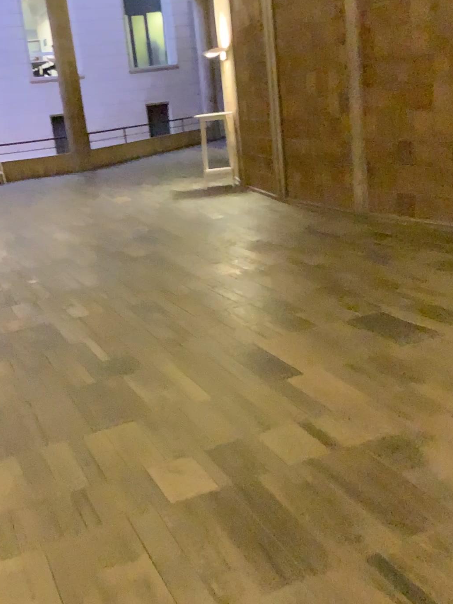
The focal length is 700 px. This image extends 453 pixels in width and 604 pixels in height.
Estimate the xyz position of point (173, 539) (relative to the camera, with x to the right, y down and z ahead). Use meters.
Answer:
(-0.18, 0.80, 2.38)

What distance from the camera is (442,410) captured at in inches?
123

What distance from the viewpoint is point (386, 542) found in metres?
2.26

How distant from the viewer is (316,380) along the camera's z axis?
3.57m

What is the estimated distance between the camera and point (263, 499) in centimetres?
257

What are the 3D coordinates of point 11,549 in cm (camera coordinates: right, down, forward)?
(-75, 86, 243)

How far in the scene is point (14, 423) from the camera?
11.2 ft

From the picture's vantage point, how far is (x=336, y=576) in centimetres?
214

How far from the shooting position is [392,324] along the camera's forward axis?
4304 mm

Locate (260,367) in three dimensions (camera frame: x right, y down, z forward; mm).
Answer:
(179, 350, 3798)

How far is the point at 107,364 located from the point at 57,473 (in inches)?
48.0

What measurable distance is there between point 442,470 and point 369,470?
262 millimetres

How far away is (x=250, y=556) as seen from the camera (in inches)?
89.2

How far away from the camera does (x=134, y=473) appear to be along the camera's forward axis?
9.31ft
